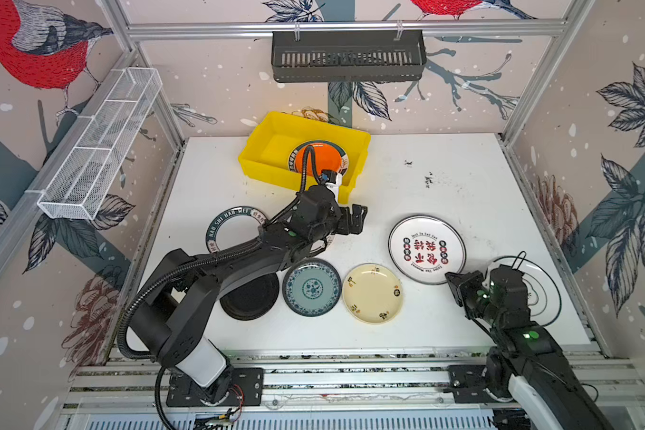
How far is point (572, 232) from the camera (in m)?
0.96
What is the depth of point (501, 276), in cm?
67.8
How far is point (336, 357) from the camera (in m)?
0.81
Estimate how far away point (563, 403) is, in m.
0.52
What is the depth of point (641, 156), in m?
0.72
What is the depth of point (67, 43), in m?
0.78
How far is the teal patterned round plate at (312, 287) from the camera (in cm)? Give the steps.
Physical size ≈ 14.7 cm
Endpoints: (291, 308), (333, 266)
Size in pixels = √((333 - 291)² + (308 - 266)²) = 59 px
Focal length ≈ 350 px
Depth = focal length × physical size / size in pixels = 350 × 14.7 / 59 = 87.2 cm
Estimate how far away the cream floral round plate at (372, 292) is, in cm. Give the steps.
Physical size ≈ 15.8 cm
Endpoints: (350, 314), (394, 270)
Size in pixels = √((394 - 350)² + (314 - 270)²) = 62 px
Depth = focal length × physical size / size in pixels = 350 × 15.8 / 62 = 89.2 cm
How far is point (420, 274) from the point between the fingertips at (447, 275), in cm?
6.8
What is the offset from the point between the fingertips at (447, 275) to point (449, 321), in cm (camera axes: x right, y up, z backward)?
-0.7, -10.2, 3.5
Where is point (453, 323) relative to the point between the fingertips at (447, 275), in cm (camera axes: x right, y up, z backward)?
0.0, -10.2, 4.2
